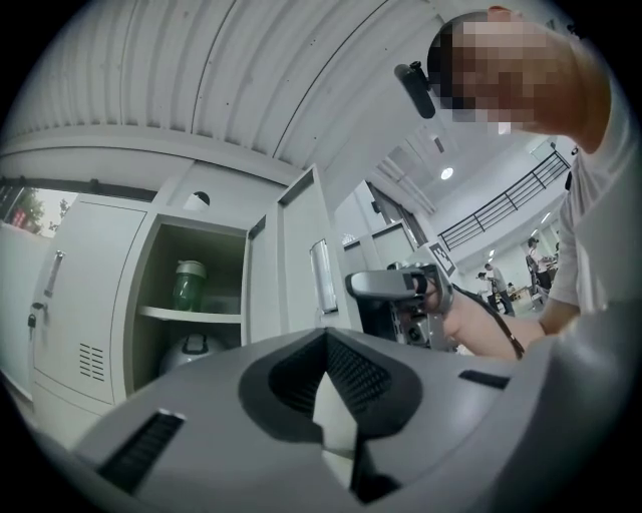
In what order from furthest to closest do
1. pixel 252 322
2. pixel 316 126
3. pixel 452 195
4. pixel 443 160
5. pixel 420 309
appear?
pixel 452 195
pixel 443 160
pixel 316 126
pixel 252 322
pixel 420 309

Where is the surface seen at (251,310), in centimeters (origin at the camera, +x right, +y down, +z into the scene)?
(-15.4, 11.8, 30.1)

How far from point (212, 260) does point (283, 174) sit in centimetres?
99.9

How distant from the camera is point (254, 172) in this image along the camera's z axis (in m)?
1.07

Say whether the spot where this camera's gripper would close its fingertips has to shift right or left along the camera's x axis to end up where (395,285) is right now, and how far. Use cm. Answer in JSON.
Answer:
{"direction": "right", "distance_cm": 7.1}

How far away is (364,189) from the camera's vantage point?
2.35 meters

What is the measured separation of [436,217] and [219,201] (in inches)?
256.62

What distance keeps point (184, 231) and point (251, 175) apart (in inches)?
40.23

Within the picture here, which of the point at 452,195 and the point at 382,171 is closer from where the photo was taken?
the point at 382,171

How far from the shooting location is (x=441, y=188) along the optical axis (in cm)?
439.9

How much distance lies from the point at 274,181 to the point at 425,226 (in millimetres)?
5473

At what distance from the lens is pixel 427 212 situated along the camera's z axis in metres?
5.14

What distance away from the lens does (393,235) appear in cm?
45.2

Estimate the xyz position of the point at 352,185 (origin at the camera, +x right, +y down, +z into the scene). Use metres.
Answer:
(0.273, -0.633, 1.278)

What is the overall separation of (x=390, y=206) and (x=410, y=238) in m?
4.23

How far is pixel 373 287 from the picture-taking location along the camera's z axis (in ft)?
0.49

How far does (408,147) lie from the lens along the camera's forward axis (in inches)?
128.23

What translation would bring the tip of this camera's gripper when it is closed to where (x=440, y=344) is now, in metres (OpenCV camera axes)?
(0.139, 0.057, 0.034)

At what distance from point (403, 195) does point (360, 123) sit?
162.80 inches

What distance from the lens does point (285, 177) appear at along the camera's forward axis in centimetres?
118.8

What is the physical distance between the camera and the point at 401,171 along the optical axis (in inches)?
145.68

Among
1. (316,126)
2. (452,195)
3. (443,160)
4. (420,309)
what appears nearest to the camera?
(420,309)

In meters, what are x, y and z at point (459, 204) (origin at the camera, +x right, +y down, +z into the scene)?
(4.871, -1.814, 4.119)

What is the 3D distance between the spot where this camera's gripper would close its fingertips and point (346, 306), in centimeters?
3.7

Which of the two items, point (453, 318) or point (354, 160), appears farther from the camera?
point (354, 160)

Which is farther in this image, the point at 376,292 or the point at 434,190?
the point at 434,190

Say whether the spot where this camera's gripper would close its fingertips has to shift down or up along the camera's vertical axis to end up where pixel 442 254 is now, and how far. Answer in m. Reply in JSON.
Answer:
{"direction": "up", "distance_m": 0.055}
